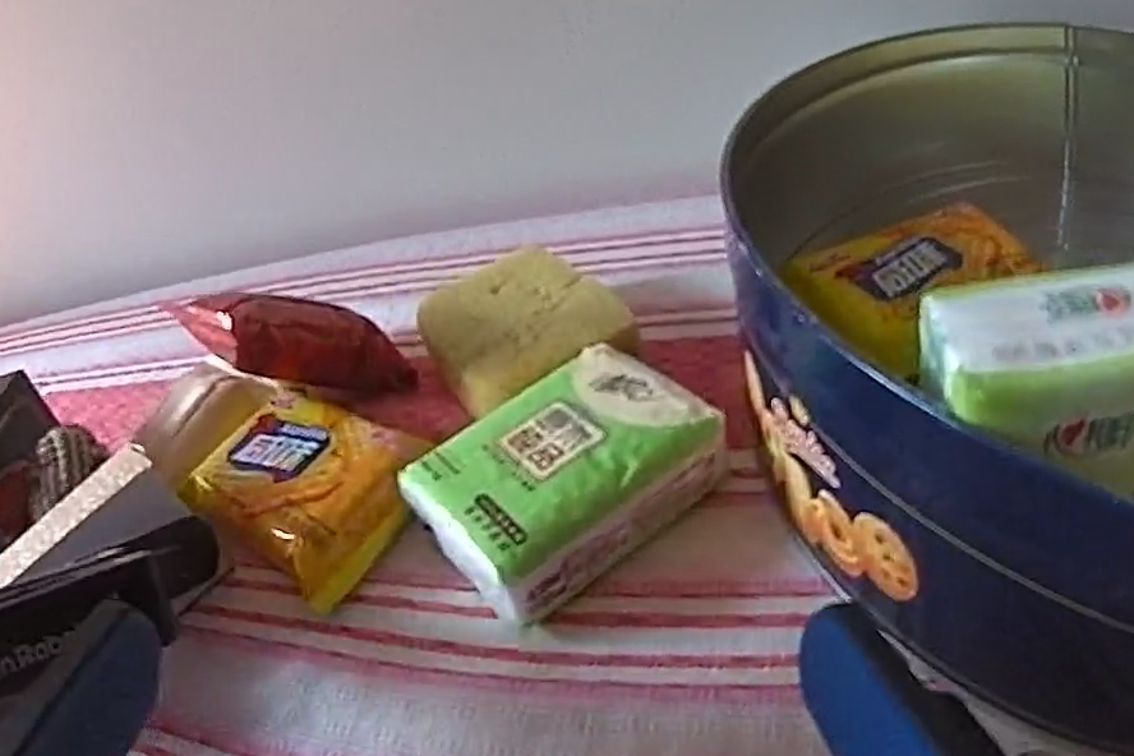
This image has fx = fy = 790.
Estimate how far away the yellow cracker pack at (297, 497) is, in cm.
23.1
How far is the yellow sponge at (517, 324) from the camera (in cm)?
24.6
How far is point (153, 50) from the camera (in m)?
0.385
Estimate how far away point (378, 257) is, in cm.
36.4
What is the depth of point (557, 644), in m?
0.176
